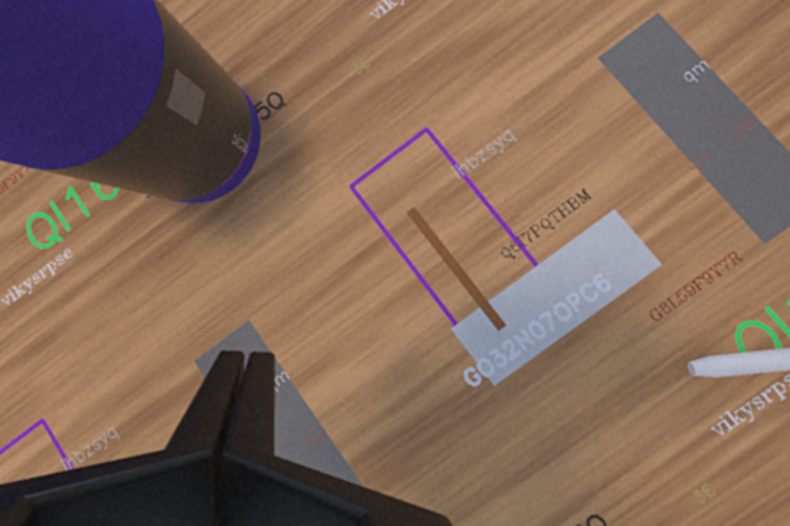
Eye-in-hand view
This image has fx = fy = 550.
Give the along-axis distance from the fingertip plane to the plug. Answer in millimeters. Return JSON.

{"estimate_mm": 88}

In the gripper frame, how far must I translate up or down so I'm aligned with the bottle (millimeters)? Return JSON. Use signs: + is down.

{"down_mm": -61}

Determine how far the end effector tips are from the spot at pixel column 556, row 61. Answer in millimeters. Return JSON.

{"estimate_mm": 177}

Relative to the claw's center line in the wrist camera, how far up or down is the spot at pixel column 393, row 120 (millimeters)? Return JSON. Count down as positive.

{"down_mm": -45}

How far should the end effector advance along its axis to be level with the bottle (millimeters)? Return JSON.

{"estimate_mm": 16}

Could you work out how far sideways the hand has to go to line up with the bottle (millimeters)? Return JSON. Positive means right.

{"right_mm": -39}

